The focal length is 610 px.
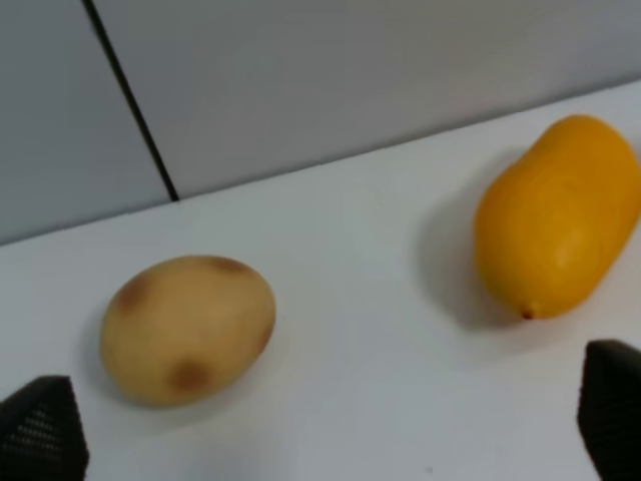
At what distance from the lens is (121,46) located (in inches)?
11.78

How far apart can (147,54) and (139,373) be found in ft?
0.52

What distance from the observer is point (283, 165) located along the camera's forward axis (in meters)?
0.38

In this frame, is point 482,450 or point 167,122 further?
point 167,122

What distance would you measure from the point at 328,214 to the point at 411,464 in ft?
0.48

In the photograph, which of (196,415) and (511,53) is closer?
(196,415)

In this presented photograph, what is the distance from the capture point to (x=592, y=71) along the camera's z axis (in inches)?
15.05

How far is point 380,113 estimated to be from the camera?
367 mm

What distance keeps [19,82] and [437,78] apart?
224 millimetres

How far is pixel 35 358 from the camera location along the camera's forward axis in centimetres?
29.3

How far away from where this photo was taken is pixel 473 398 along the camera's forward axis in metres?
0.26

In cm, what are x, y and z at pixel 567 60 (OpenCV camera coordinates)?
(14.9, -10.6, 37.0)

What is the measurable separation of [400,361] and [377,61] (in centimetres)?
16.6

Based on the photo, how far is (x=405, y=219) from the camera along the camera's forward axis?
0.34 m

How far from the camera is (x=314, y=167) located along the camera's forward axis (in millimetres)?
372

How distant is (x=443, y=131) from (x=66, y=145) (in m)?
0.23

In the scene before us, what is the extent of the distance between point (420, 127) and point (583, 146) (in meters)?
0.12

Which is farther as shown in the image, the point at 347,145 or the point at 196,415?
the point at 347,145

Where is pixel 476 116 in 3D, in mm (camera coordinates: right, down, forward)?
(99, -76, 388)

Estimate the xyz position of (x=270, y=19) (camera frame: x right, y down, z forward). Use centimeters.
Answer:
(-2.4, -10.8, 30.5)

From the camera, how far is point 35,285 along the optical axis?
0.33m
